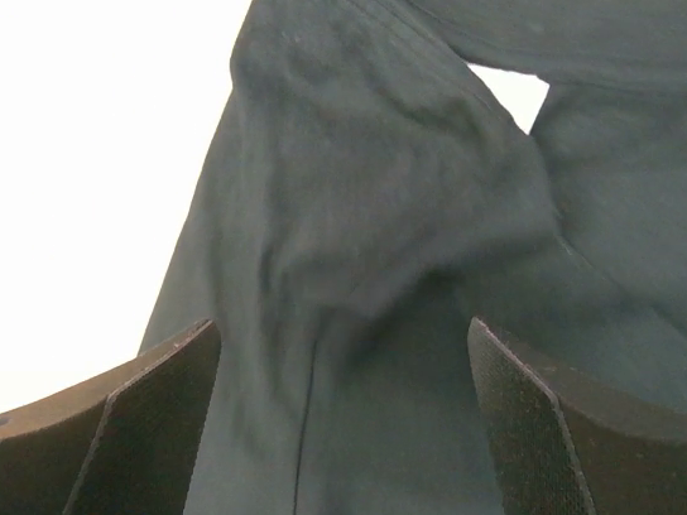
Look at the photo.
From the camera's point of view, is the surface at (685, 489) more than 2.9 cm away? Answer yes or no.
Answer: yes
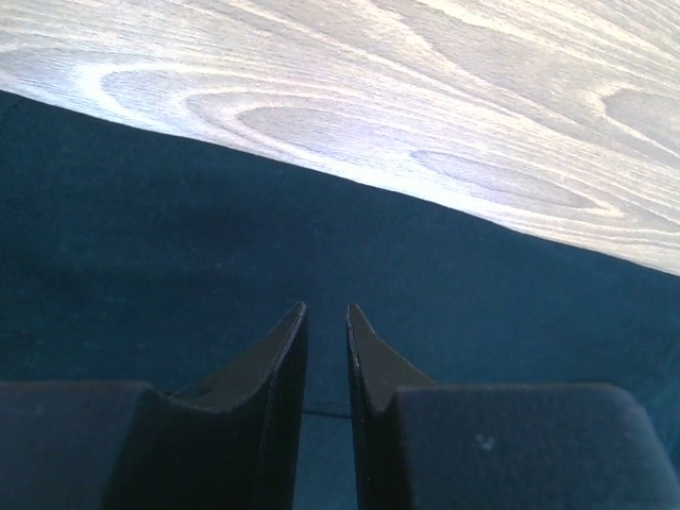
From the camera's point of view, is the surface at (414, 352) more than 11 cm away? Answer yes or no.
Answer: yes
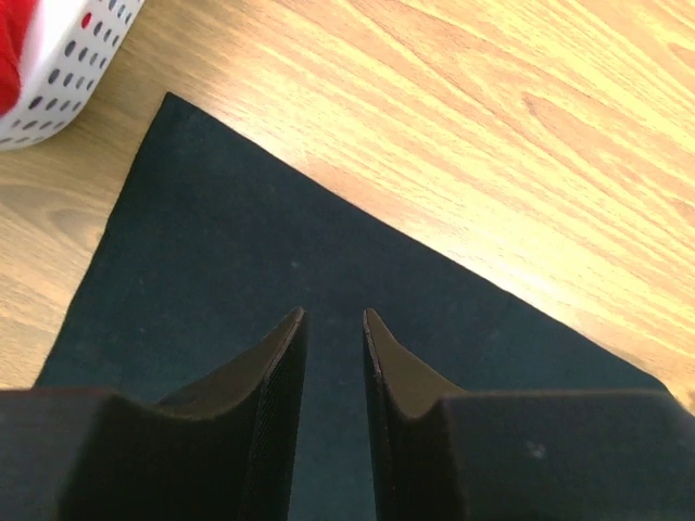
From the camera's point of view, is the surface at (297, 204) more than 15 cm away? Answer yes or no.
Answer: yes
